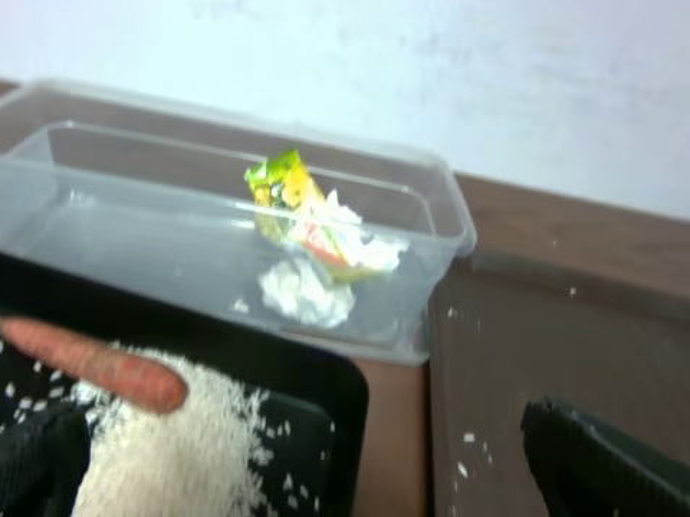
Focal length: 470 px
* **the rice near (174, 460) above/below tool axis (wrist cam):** 12.7 cm down
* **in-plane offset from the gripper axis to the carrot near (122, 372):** 9.7 cm to the left; 9.3 cm down
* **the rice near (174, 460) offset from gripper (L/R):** 6.6 cm to the left
